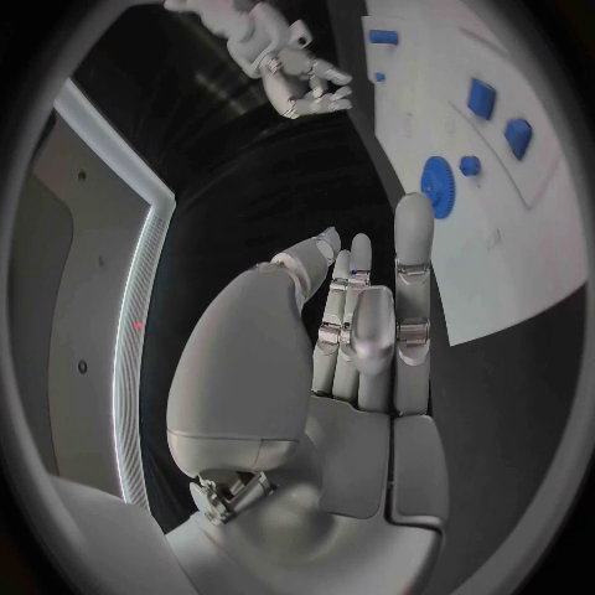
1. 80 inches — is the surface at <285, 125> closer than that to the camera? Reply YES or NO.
YES
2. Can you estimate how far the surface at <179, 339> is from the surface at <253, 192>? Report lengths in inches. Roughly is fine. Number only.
31
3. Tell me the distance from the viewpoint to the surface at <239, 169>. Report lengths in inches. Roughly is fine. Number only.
38
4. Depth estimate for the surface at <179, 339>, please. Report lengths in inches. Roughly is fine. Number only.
31
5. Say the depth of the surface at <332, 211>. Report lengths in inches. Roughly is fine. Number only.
24
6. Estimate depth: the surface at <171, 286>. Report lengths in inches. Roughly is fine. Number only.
39
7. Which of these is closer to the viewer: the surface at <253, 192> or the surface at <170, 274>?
surface at <253, 192>
